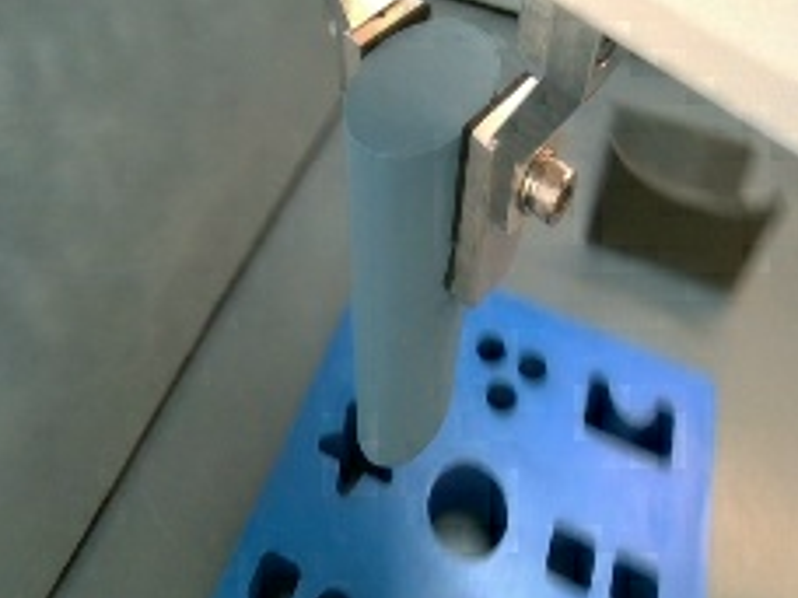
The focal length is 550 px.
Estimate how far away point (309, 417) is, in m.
0.322
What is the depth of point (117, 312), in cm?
36.4
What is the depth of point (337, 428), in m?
0.319
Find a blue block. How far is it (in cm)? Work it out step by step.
Pixel: (537, 568)
Edges: (248, 527), (703, 547)
Apparent size = √((703 - 248)² + (547 - 527)²) = 455 px
Real size ≈ 24.0 cm
Distance = focal length × real size / apparent size = 550 × 24.0 / 455 = 29.0 cm
